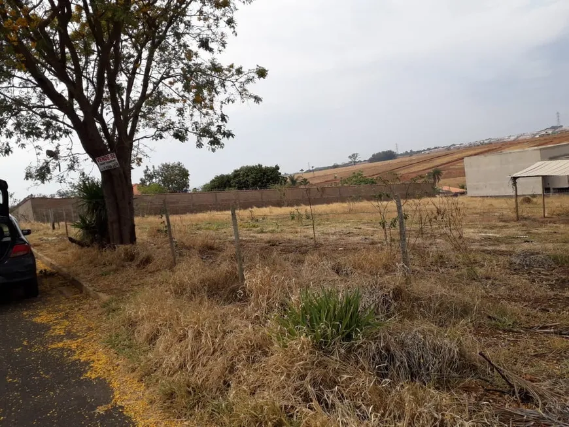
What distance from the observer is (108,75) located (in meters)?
10.4

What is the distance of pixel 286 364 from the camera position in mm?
3168

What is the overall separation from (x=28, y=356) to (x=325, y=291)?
11.1ft

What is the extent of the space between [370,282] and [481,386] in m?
1.93

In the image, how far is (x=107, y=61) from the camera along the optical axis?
390 inches

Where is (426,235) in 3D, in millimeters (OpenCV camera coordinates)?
(4140, 650, 12258)

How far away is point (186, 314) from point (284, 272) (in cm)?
140

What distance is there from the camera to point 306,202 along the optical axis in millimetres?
42625

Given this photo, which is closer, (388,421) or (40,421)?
(388,421)

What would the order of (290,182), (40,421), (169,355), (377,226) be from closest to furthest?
1. (40,421)
2. (169,355)
3. (377,226)
4. (290,182)

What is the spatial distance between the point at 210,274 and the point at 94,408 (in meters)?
2.82

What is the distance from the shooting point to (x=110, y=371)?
13.4 feet

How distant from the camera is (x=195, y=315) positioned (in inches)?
170

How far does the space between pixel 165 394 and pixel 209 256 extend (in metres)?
6.56

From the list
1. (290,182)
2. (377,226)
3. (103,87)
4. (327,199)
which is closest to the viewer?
(103,87)

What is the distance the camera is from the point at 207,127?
37.5 feet

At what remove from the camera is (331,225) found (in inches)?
737

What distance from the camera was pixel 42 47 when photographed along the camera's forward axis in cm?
902

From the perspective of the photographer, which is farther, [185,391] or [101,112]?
[101,112]

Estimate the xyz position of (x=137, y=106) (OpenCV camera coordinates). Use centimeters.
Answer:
(-383, -280, 1095)

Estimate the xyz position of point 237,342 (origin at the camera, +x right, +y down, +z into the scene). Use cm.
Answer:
(-42, 114, 372)

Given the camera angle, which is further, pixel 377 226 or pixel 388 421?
pixel 377 226

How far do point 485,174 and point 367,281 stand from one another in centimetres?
4183
